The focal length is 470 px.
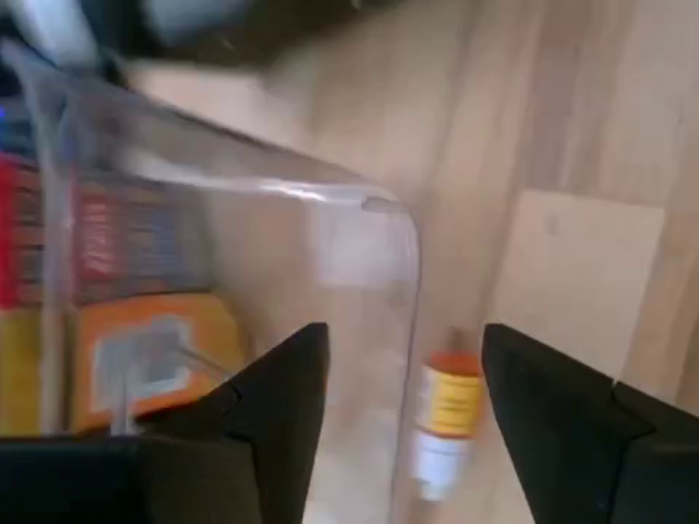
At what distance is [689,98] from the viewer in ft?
0.394

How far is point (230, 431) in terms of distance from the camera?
0.060 m

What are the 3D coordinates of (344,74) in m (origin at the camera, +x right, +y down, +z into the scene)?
(-0.002, -0.074, 0.187)

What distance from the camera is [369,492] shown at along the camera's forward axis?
7.19 inches

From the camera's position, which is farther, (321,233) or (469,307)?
(321,233)

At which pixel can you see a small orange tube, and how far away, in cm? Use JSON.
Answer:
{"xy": [447, 415], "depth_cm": 14.6}

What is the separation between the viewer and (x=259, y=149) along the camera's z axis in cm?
21.5

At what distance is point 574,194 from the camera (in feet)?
0.451

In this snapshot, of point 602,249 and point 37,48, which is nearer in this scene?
point 602,249

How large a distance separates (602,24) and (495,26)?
32 millimetres

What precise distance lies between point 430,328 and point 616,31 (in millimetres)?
107

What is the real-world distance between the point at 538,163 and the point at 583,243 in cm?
2.8

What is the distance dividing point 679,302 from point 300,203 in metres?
0.139

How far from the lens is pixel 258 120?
0.711 feet

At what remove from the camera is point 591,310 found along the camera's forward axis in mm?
135

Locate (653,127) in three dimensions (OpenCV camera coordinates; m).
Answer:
(0.083, -0.037, 0.125)

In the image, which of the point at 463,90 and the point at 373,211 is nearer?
the point at 463,90

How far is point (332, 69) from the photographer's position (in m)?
0.191
